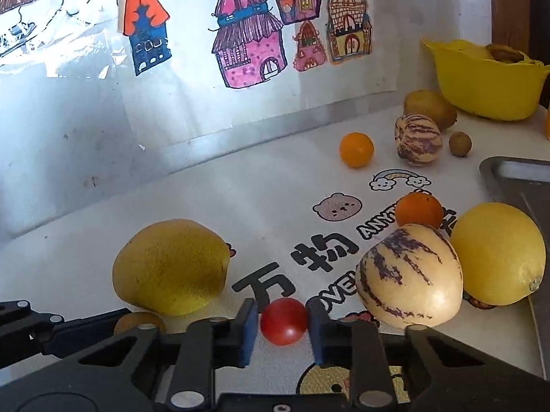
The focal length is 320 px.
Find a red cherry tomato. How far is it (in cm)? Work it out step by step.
Pixel: (283, 320)
Edge pixels: (283, 297), (283, 346)
Apparent size = 346 - 297 = 49 px
Physical size ~ 2.4 cm
Distance = focal length * physical size / apparent size = 320 * 2.4 / 49 = 15.7 cm
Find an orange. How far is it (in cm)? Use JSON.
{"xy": [418, 211], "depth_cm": 19.5}
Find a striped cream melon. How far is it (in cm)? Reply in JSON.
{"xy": [410, 275], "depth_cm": 12.9}
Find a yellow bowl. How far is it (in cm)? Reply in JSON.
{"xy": [489, 80], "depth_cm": 31.2}
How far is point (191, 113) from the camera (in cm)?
27.0
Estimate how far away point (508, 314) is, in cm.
14.5
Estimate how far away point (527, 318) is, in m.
0.139
